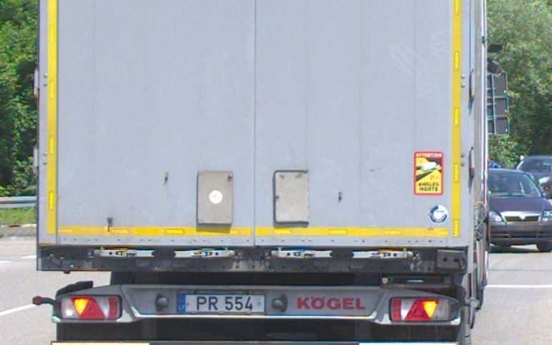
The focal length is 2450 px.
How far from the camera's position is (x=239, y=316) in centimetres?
1428

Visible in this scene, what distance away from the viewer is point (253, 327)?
48.2ft

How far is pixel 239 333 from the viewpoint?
1500 centimetres

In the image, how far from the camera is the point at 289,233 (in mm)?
14057

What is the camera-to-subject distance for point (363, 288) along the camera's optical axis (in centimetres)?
1741

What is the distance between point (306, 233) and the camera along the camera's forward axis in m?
14.1

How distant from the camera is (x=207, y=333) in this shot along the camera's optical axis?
1489 cm

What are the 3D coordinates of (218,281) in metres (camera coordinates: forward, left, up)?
(16.74, 0.39, -0.74)

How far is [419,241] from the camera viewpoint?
14.0 metres

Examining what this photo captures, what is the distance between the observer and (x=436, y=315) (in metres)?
14.1
